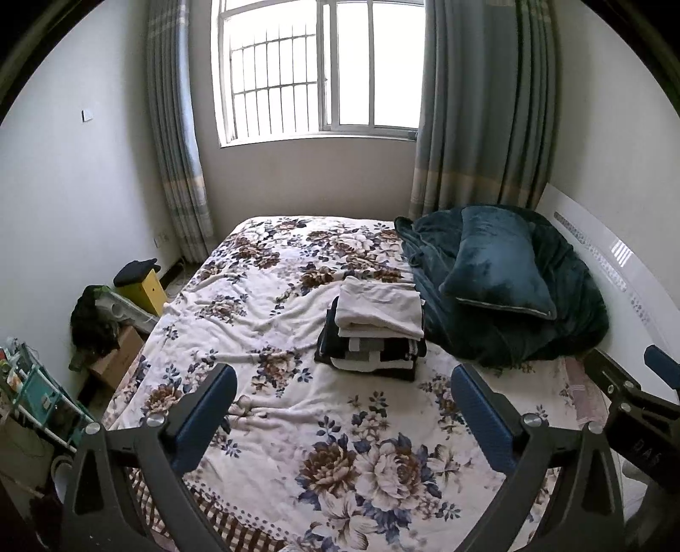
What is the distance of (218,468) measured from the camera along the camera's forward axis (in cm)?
49.3

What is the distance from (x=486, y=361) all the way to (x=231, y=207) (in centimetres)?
197.5

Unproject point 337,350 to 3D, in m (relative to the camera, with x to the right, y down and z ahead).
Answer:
(-0.010, 0.183, 0.716)

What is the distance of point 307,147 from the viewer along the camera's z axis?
1523mm

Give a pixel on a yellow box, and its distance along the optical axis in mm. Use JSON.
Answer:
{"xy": [144, 291], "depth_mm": 1311}

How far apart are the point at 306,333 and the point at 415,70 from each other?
167.6cm

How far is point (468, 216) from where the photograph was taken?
1063 millimetres

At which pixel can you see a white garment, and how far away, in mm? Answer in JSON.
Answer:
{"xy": [380, 309], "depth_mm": 703}

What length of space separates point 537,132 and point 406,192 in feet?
3.283

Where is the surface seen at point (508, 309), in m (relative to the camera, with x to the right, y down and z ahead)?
(0.507, 0.073, 0.667)

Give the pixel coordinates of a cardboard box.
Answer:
(116, 356)

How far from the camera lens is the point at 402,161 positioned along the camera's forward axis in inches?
57.75

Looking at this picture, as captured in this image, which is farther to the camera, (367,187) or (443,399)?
(367,187)

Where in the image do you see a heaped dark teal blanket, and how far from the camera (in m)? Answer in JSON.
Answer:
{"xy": [553, 325], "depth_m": 0.666}

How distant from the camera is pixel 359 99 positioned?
4.570 ft

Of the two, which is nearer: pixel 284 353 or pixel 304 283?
pixel 284 353

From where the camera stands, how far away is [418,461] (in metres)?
0.537

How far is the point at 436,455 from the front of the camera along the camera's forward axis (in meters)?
0.545

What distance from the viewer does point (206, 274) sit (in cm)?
116.0

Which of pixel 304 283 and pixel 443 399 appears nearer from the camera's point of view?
pixel 443 399

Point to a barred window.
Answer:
(319, 68)

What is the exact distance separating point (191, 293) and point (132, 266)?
78.9 centimetres

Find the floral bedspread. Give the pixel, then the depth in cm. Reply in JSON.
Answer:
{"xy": [272, 306], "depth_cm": 95.9}
